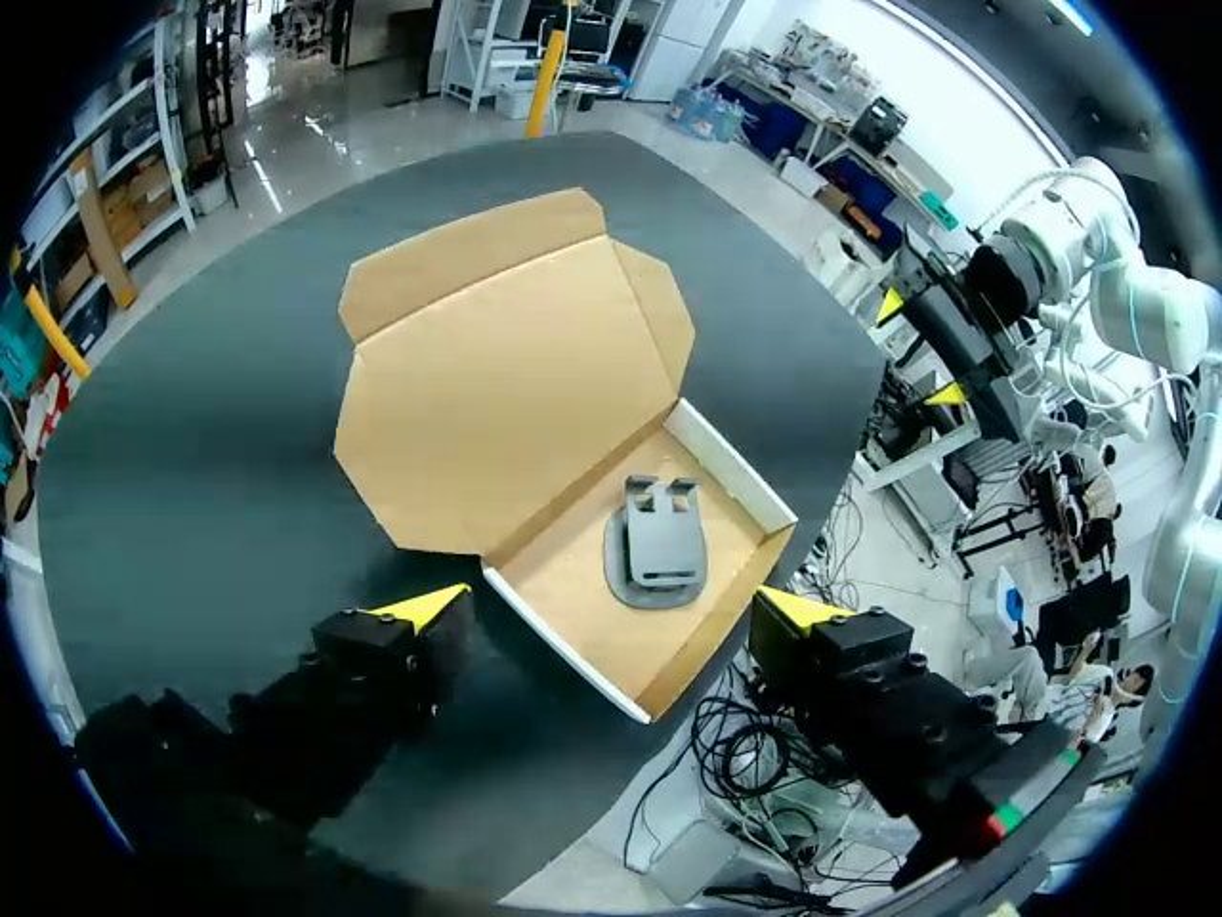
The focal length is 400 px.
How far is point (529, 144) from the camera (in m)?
0.511
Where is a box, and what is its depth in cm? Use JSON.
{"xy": [524, 342], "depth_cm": 22.8}
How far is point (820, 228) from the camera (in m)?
2.684
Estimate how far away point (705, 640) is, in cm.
25.6
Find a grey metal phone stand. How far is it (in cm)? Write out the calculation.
Location: (655, 558)
Opposite edges: (654, 478), (654, 608)
Size in the image = 608 - 478 = 130 px
Physical size ≈ 9.5 cm
Distance from the camera = focal length * physical size / size in the image = 400 * 9.5 / 130 = 29.2 cm
